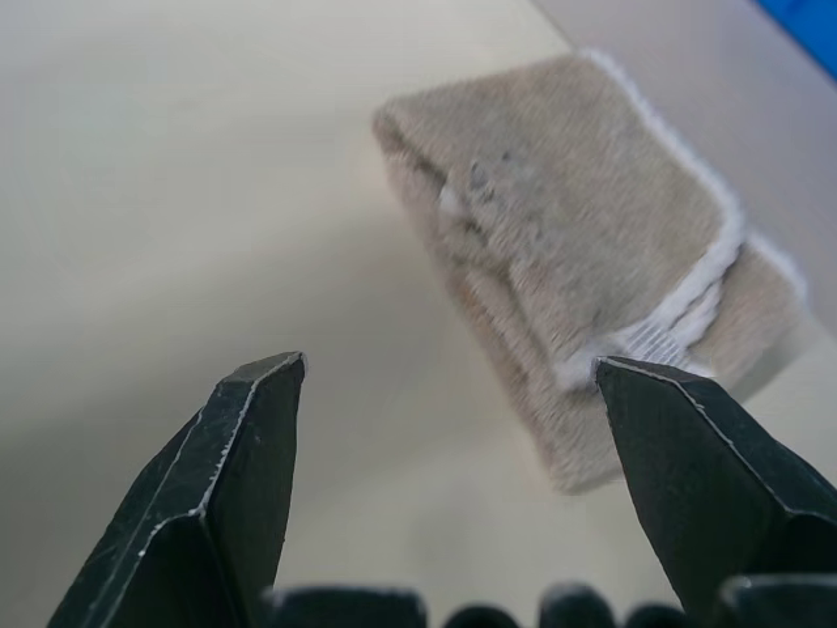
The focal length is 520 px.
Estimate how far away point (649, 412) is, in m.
0.083
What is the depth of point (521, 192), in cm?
19.5
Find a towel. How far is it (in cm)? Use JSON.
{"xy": [582, 238], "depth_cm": 19.1}
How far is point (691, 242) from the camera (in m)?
0.194
